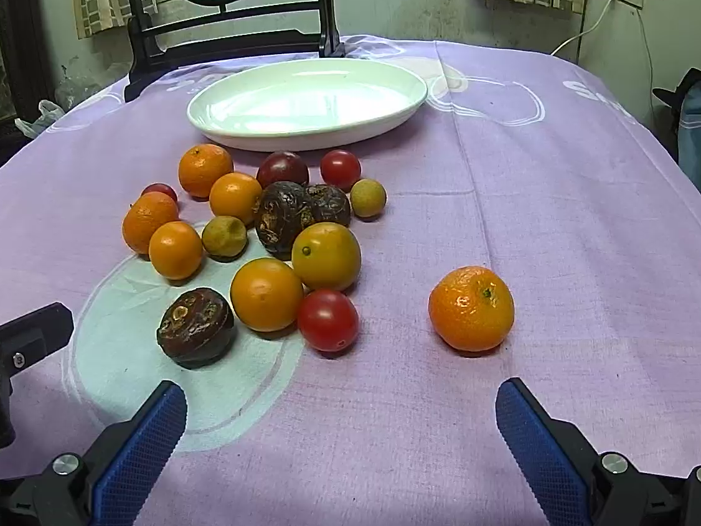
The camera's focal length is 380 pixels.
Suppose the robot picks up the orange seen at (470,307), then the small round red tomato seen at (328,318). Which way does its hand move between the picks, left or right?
left
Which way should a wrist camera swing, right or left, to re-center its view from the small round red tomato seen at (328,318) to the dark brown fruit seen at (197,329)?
left
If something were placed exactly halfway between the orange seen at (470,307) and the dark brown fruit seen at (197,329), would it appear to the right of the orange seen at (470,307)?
no
